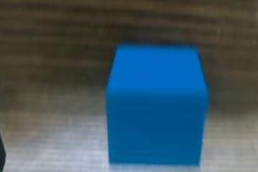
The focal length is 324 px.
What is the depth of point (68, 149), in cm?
12.1
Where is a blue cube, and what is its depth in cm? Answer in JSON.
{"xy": [156, 102], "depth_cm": 8.1}
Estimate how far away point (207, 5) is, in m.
0.098
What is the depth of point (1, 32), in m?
0.102
